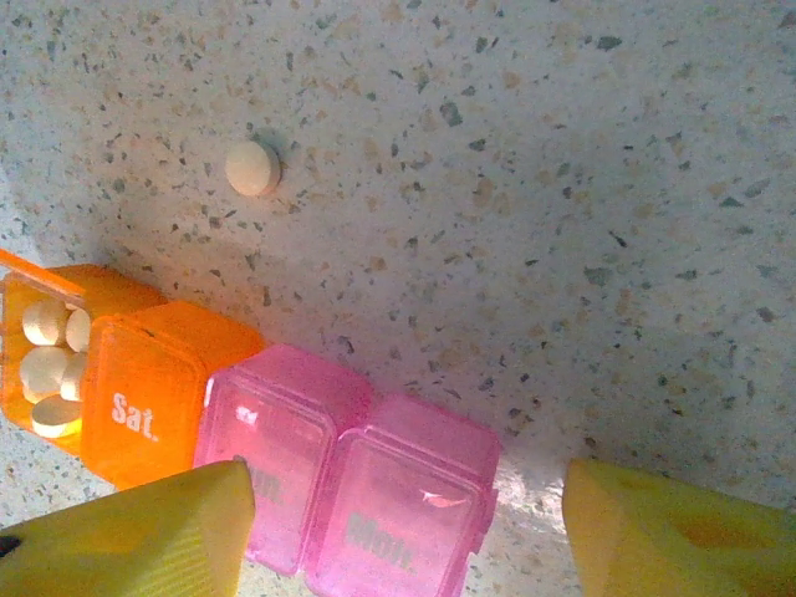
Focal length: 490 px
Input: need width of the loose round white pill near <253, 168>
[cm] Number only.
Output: 1.2
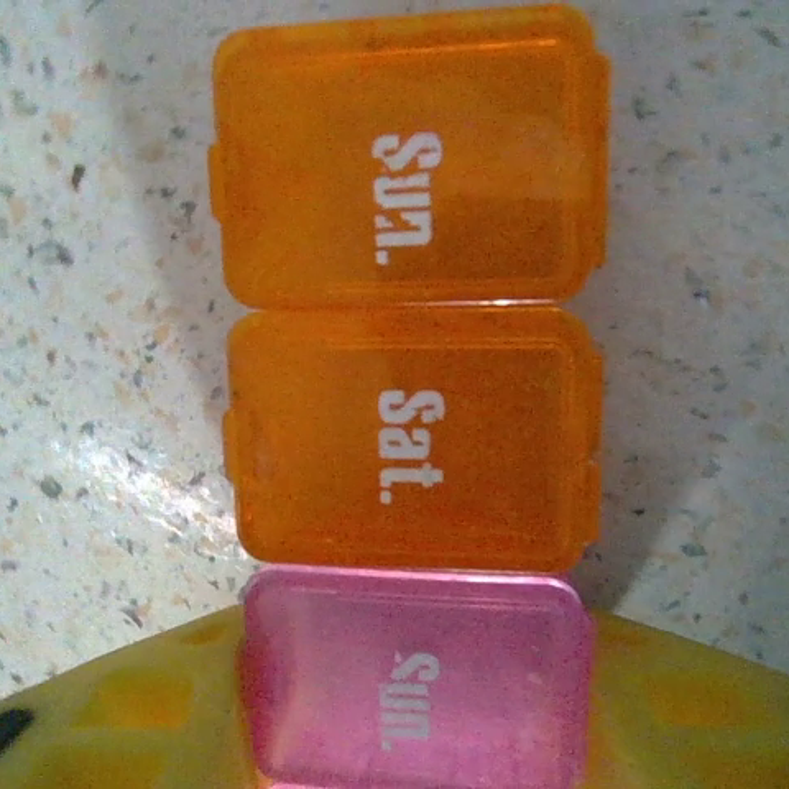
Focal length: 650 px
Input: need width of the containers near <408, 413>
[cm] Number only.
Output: 2.8
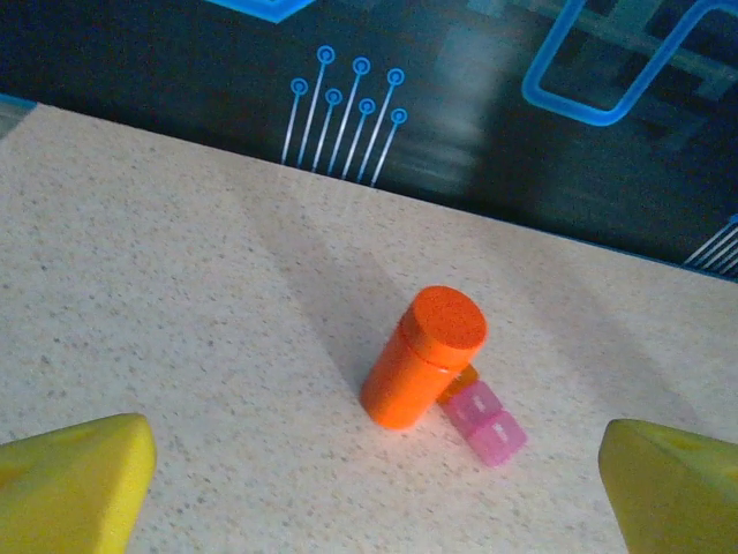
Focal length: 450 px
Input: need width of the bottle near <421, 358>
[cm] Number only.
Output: 4.8
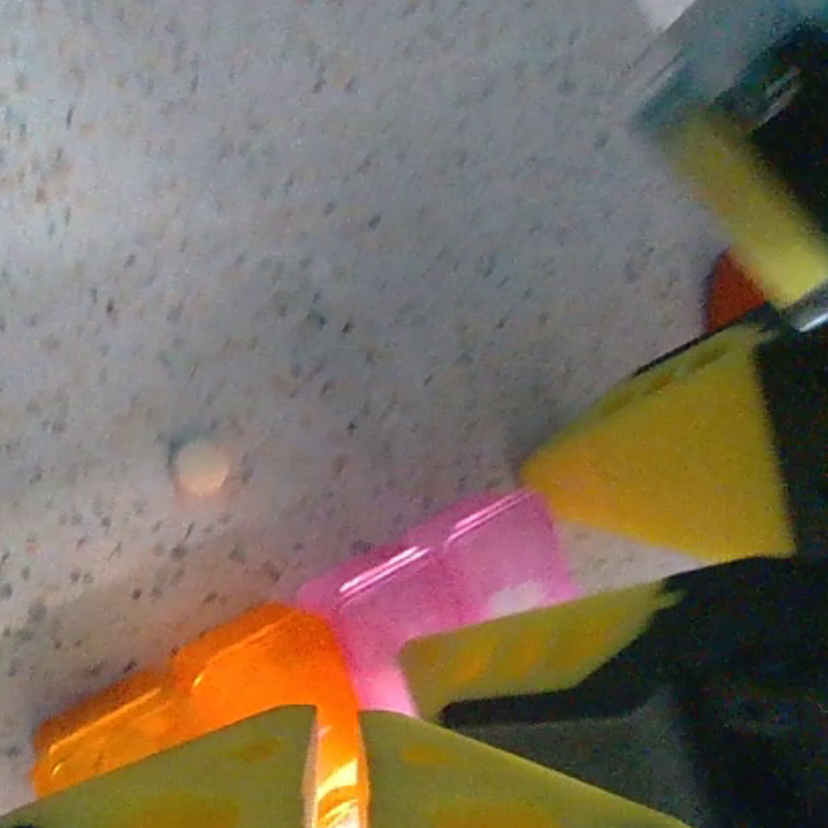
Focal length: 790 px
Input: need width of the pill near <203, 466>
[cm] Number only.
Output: 1.2
